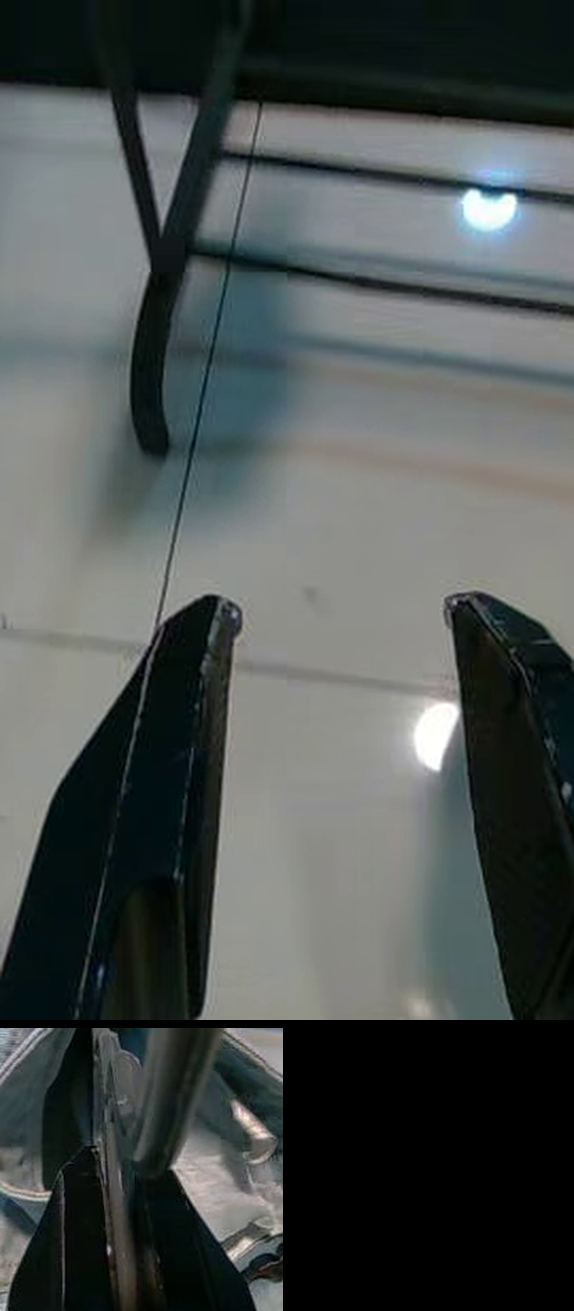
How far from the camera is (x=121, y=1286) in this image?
73 mm

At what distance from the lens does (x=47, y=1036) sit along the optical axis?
0.414 ft

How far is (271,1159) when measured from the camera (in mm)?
138

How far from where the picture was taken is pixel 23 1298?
2.91 inches

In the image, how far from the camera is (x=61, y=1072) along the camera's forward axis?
0.142 m

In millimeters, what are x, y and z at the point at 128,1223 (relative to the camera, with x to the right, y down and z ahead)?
(-2, 7, 79)

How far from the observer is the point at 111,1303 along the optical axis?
2.73 inches

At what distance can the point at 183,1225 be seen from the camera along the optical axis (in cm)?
7.8

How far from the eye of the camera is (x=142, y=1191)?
0.262 feet

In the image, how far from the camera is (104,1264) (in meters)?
0.073
